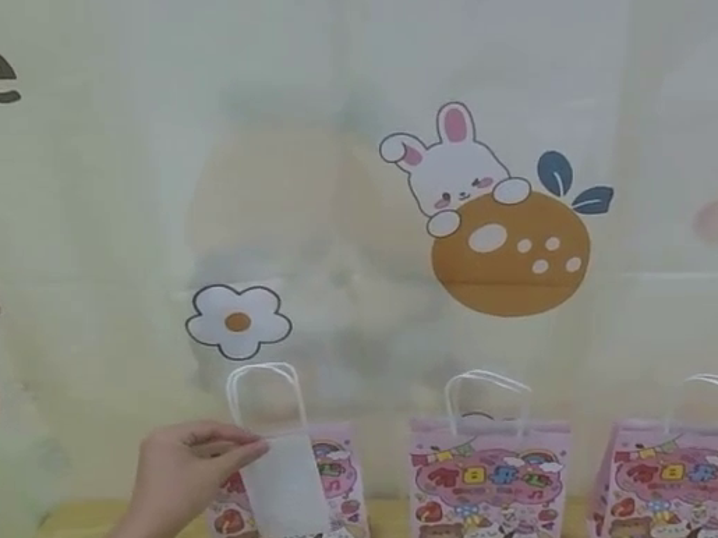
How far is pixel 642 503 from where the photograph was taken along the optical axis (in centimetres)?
61.9

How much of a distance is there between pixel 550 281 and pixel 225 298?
28.4 centimetres

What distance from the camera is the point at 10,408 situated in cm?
74.7

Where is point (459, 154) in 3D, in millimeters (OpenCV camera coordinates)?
(77, -96, 528)

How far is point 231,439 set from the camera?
24.13 inches

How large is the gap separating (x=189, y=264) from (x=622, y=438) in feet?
1.370

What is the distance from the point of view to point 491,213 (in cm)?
55.1

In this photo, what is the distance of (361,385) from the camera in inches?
27.83

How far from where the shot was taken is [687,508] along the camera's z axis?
0.614m

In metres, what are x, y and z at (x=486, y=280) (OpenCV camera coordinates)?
(0.111, 0.010, 0.586)

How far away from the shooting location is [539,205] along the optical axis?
54.2 cm

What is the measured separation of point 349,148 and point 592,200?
19.4 cm

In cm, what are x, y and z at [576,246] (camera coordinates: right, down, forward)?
(18.1, -2.2, 55.7)

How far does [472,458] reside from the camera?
0.608 metres

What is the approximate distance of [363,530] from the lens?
2.229 ft
